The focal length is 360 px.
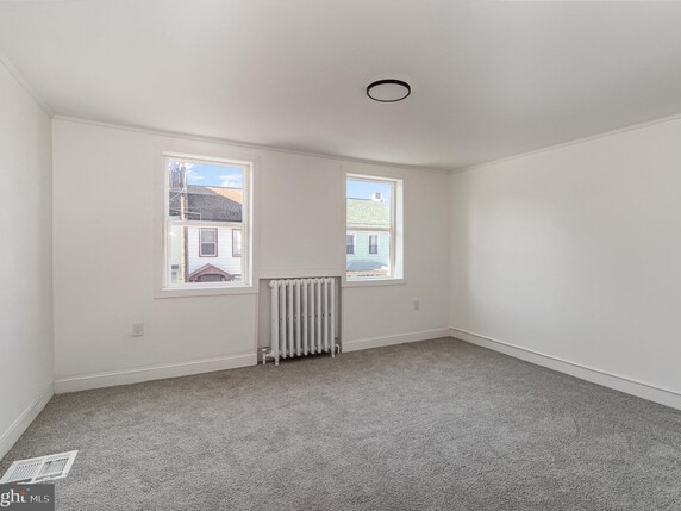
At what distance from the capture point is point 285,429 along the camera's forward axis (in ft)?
8.06

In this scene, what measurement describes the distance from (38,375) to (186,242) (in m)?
1.54

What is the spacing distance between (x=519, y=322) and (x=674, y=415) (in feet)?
5.06

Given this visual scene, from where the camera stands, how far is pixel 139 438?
2.35m

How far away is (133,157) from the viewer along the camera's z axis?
333 centimetres

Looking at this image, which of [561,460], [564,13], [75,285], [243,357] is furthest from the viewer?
[243,357]

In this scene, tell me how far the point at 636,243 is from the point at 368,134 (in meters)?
2.52

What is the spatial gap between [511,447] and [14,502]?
266 centimetres

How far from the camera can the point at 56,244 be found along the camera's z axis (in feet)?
10.1

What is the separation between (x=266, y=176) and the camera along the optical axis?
3.89 m

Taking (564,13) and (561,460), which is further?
(561,460)

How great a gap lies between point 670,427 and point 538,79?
2.55 meters

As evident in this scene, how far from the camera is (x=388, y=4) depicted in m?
1.56

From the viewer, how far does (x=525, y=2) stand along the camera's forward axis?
5.04 feet

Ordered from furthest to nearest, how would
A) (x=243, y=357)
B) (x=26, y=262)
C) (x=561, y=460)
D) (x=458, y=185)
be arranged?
(x=458, y=185), (x=243, y=357), (x=26, y=262), (x=561, y=460)

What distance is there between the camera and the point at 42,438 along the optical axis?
234cm

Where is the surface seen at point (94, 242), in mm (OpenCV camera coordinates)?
(-2152, -114, 3197)

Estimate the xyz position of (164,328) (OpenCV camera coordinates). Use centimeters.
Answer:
(-167, 70, 346)

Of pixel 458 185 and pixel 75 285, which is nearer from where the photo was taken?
pixel 75 285

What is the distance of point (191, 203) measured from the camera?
12.0 ft

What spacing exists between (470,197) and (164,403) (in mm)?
4107

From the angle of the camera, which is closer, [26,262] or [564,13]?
[564,13]

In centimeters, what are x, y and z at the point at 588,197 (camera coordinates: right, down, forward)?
(236, -55, 329)
